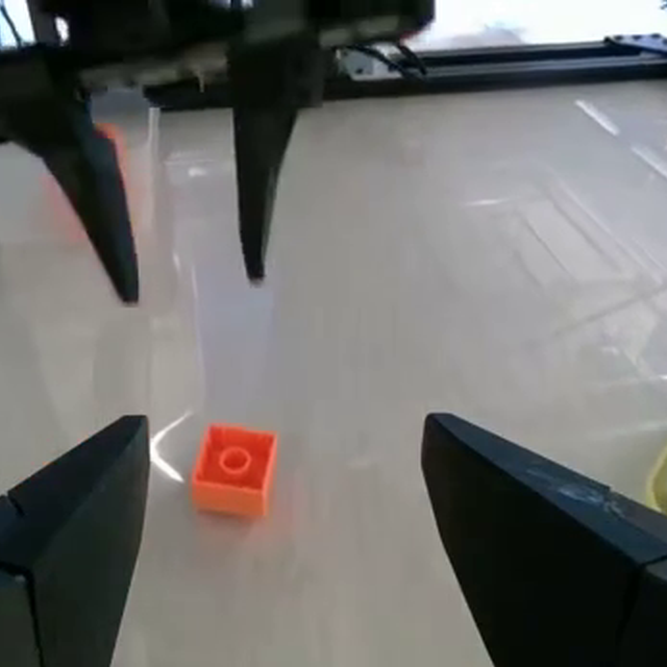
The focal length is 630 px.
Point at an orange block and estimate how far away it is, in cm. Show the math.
Location: (231, 487)
Edge pixels: (227, 511), (240, 429)
Size in the image = √((240 - 227)² + (511 - 429)²) = 83 px
Physical size ≈ 3.5 cm
Distance = focal length · physical size / size in the image = 630 · 3.5 / 83 = 26.6 cm
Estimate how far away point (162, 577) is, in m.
0.25
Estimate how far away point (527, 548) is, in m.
0.08
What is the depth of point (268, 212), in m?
0.22
